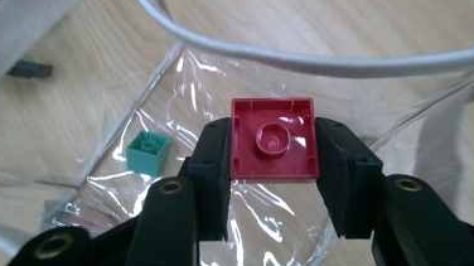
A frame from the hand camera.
If I tell someone to run a cable straight from the camera to one object, which needs less cable, the teal square brick @ 148,151 or the small red square plastic brick @ 274,139?
A) the small red square plastic brick B) the teal square brick
-> A) the small red square plastic brick
If the small red square plastic brick @ 274,139 is dragged toward the teal square brick @ 148,151, which side of the small red square plastic brick @ 274,139 leads, left or right?
A) left B) right
-> A) left
Numbering them 1 and 2 from the left in this photo, which gets number 1, the small red square plastic brick @ 274,139 or the teal square brick @ 148,151?
A) the teal square brick B) the small red square plastic brick
-> A) the teal square brick
A robot must reject the incorrect claim about distance to the camera. Which does it reject: the small red square plastic brick @ 274,139 is nearer or the teal square brick @ 148,151 is nearer?
A) the teal square brick is nearer B) the small red square plastic brick is nearer
-> A) the teal square brick is nearer
